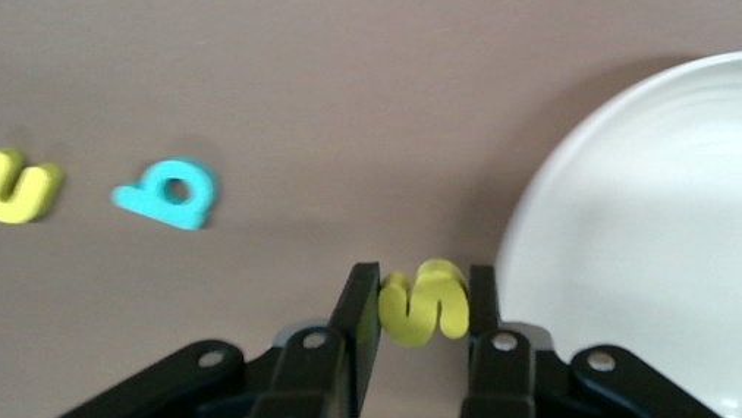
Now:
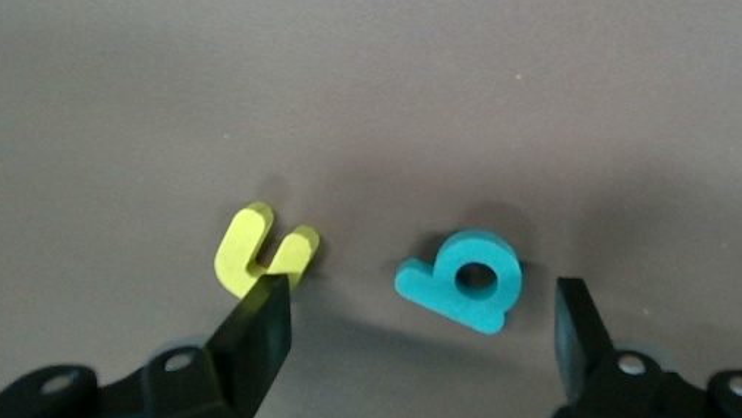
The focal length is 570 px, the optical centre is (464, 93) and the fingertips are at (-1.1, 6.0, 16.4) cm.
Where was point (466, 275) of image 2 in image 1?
[169, 188]
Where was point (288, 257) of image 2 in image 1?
[31, 185]
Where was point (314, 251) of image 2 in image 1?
[57, 180]
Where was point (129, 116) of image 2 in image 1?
out of view
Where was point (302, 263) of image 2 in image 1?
[44, 189]
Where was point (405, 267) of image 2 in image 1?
[123, 186]
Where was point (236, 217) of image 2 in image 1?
out of view
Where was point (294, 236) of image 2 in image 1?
[34, 169]
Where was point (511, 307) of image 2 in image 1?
[203, 209]
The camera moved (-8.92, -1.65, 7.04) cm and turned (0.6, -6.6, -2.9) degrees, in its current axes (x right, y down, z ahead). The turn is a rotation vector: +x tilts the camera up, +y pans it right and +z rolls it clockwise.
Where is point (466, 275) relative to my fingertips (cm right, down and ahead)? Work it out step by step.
Match in image 1: (169, 188)
Lens distortion: small
With the camera's turn undone = (169, 188) rotated by (-0.6, 6.6, 2.9) degrees = (243, 176)
Disparity in x = 243 - 466 = -223 px
Pixels from centre = 243 - 464 = -221 px
Depth = (focal length * move right - pixels from centre * move ahead) / disparity = (570 * (-8.92) - (-221) * 7.04) / (-223) = (-5084.4 - (-1555.84)) / (-223) = -3528.56 / (-223) = 15.8 cm
Right of the camera = (x - centre x) * depth / focal length = (466 - 464) * 15.8 / 570 = 0.1 cm
Down from the camera = (y - centre y) * depth / focal length = (275 - 93) * 15.8 / 570 = 5.0 cm
Offset = (right, down, depth) - fingertips = (0.1, 5.0, 15.8) - (-1.1, 6.0, 16.4) = (1.2, -1.0, -0.6) cm
If I closed now, would that point be between the fingertips? yes
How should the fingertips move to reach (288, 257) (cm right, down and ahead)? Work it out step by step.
Match in image 1: (31, 185)
Lens distortion: small
With the camera's turn undone = (31, 185) rotated by (-0.6, 6.6, 2.9) degrees = (122, 165)
Disparity in x = 122 - 288 = -166 px
Pixels from centre = 122 - 464 = -342 px
Depth = (focal length * move right - pixels from centre * move ahead) / disparity = (570 * (-8.92) - (-342) * 7.04) / (-166) = (-5084.4 - (-2407.68)) / (-166) = -2676.72 / (-166) = 16.1 cm
Right of the camera = (x - centre x) * depth / focal length = (288 - 464) * 16.1 / 570 = -5.0 cm
Down from the camera = (y - centre y) * depth / focal length = (257 - 93) * 16.1 / 570 = 4.6 cm
Offset = (right, down, depth) - fingertips = (-5.0, 4.6, 16.1) - (-1.1, 6.0, 16.4) = (-3.9, -1.4, -0.3) cm
If I closed now, would that point be between the fingertips? maybe
